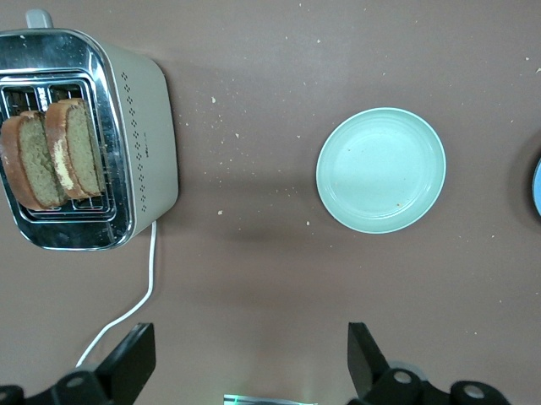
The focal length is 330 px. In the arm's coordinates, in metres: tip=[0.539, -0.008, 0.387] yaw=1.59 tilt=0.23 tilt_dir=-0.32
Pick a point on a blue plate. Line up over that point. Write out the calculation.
Blue plate: at (380, 172)
Going straight down, the gripper lands at: (285, 172)
Error right in the image ≈ 0.153 m
Error up in the image ≈ 0.000 m
Image right, in the arm's axes = (cos(yaw), sin(yaw)) = (cos(1.59), sin(1.59)) = (-0.019, 1.000)
Image up, in the arm's axes = (-sin(yaw), cos(yaw)) = (-1.000, -0.019)
Move = error right × image right + error up × image up = 0.153 × (-0.019, 1.000) + 0.000 × (-1.000, -0.019) = (-0.003, 0.153) m
Goal = tip + move = (0.539, -0.008) + (-0.003, 0.153) = (0.536, 0.145) m
Length of the move = √((-0.003)² + 0.153²) = 0.153 m
Lined up before moving (within 0.02 m)? 0.153 ≥ 0.02, so no
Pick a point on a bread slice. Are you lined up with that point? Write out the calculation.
Bread slice: at (27, 162)
Going straight down, the gripper lands at: (285, 172)
Error right in the image ≈ -0.251 m
Error up in the image ≈ 0.057 m
Image right, in the arm's axes = (cos(yaw), sin(yaw)) = (cos(1.59), sin(1.59)) = (-0.019, 1.000)
Image up, in the arm's axes = (-sin(yaw), cos(yaw)) = (-1.000, -0.019)
Move = error right × image right + error up × image up = -0.251 × (-0.019, 1.000) + 0.057 × (-1.000, -0.019) = (-0.052, -0.252) m
Goal = tip + move = (0.539, -0.008) + (-0.052, -0.252) = (0.487, -0.260) m
Length of the move = √((-0.052)² + (-0.252)²) = 0.257 m
Lined up (within 0.02 m)? 0.257 ≥ 0.02, so no
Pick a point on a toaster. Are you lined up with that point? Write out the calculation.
Toaster: at (49, 65)
Going straight down, the gripper lands at: (285, 172)
Error right in the image ≈ -0.236 m
Error up in the image ≈ 0.152 m
Image right, in the arm's axes = (cos(yaw), sin(yaw)) = (cos(1.59), sin(1.59)) = (-0.019, 1.000)
Image up, in the arm's axes = (-sin(yaw), cos(yaw)) = (-1.000, -0.019)
Move = error right × image right + error up × image up = -0.236 × (-0.019, 1.000) + 0.152 × (-1.000, -0.019) = (-0.148, -0.239) m
Goal = tip + move = (0.539, -0.008) + (-0.148, -0.239) = (0.391, -0.247) m
Length of the move = √((-0.148)² + (-0.239)²) = 0.281 m
Lined up (within 0.02 m)? 0.281 ≥ 0.02, so no
